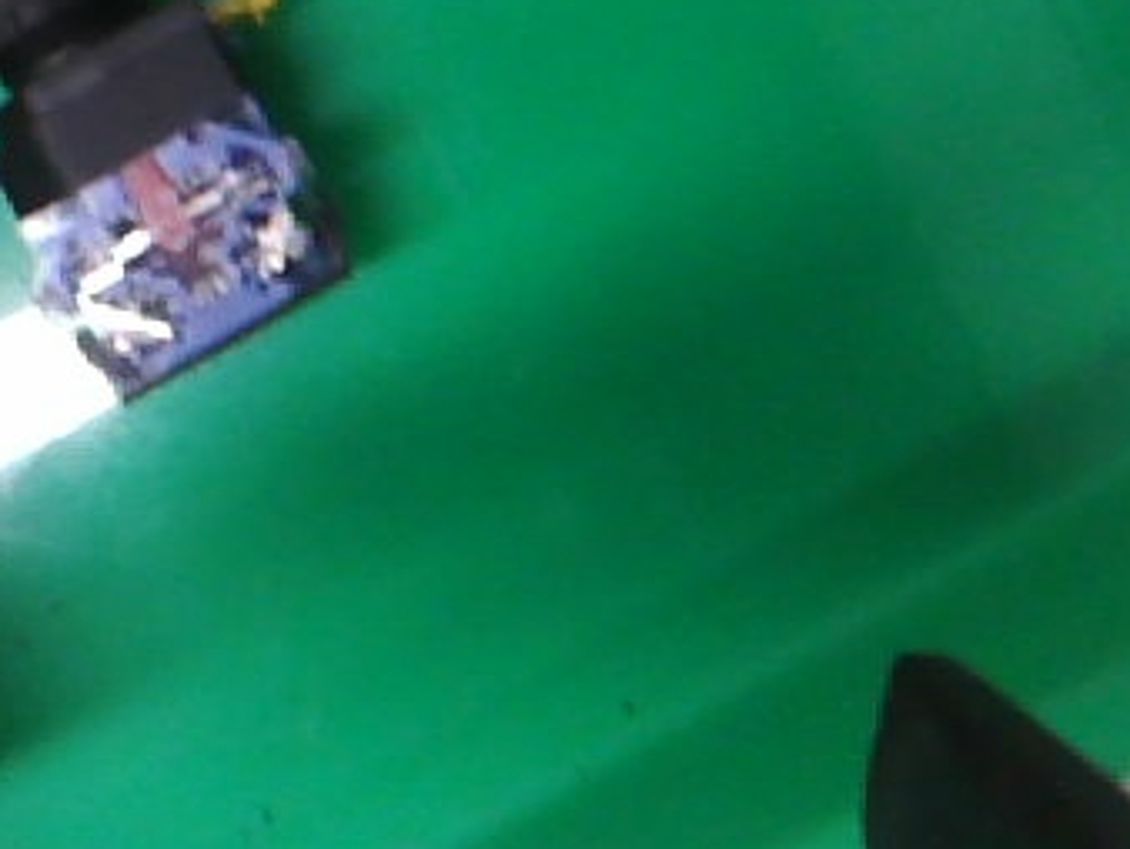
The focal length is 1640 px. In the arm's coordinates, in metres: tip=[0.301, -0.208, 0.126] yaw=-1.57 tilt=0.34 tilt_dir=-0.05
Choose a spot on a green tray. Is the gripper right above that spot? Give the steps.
Green tray: at (840, 61)
Going straight down, the gripper lands at: (423, 557)
Gap right in the image ≈ 0.060 m
Gap up in the image ≈ 0.068 m
Image right, in the arm's axes = (cos(yaw), sin(yaw)) = (cos(-1.57), sin(-1.57)) = (0.001, -1.000)
Image up, in the arm's axes = (-sin(yaw), cos(yaw)) = (1.000, 0.001)
Move = gap right * image right + gap up * image up = 0.060 * (0.001, -1.000) + 0.068 * (1.000, 0.001) = (0.068, -0.060) m
Target = tip + move = (0.301, -0.208) + (0.068, -0.060) = (0.369, -0.268) m
Length of the move = sqrt(0.068^2 + (-0.060)^2) = 0.091 m
Lined up (within 0.02 m)? 0.091 >= 0.02, so no
